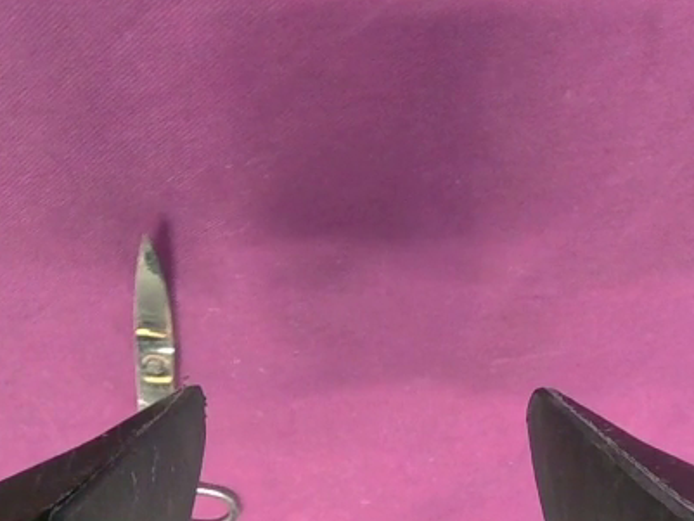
A straight line from the surface at (338, 324) to the surface at (116, 509) would be 8.8 cm long.
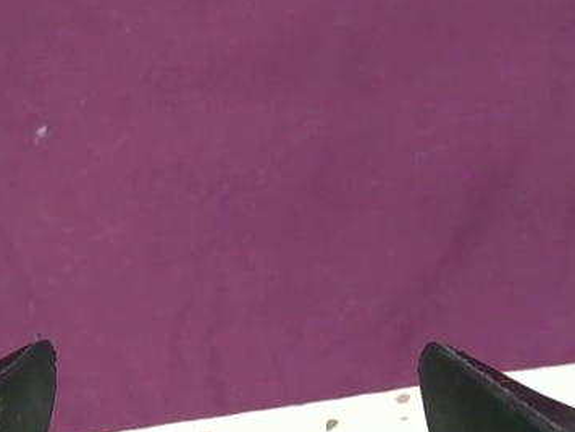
A straight line from the surface at (496, 277) to the surface at (495, 411) would be 19.9 cm long.
